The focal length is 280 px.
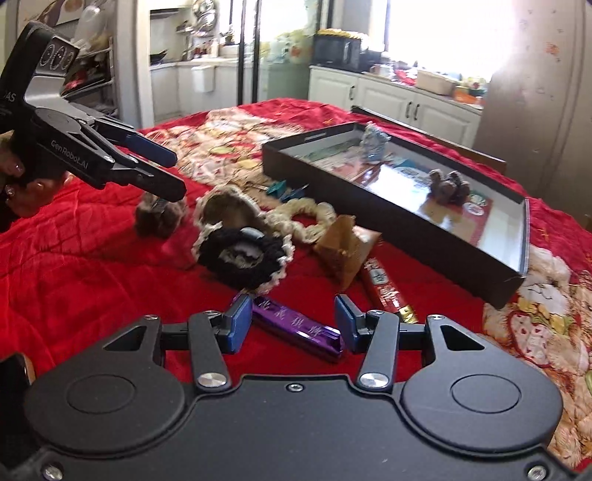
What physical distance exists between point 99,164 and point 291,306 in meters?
0.158

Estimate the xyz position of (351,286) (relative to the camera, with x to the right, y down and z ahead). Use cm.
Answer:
(4.4, 4.1, 20.8)

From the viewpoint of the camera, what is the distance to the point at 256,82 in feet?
5.769

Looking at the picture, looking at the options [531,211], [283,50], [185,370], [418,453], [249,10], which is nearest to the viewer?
[418,453]

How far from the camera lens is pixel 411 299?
0.199m

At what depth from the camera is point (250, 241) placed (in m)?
0.208

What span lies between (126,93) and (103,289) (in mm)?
1443

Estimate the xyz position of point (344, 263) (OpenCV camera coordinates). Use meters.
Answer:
(0.036, 0.022, 0.195)

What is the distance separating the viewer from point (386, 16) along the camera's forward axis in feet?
5.436

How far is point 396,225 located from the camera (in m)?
0.238

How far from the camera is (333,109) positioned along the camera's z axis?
616 mm

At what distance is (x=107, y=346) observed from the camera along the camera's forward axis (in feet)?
0.203

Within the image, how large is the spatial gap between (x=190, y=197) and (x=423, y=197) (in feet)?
0.923

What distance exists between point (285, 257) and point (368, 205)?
4.44 inches

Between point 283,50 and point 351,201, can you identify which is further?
point 283,50

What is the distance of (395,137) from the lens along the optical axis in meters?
0.413

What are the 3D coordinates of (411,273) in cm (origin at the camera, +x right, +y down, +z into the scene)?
(10.1, 3.5, 22.1)

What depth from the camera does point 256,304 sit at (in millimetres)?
179

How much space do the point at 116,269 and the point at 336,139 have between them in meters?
0.369

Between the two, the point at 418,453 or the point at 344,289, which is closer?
the point at 418,453

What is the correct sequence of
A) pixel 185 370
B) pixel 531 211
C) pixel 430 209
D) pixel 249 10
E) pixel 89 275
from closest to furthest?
pixel 185 370 < pixel 89 275 < pixel 430 209 < pixel 531 211 < pixel 249 10

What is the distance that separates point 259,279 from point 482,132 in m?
1.332
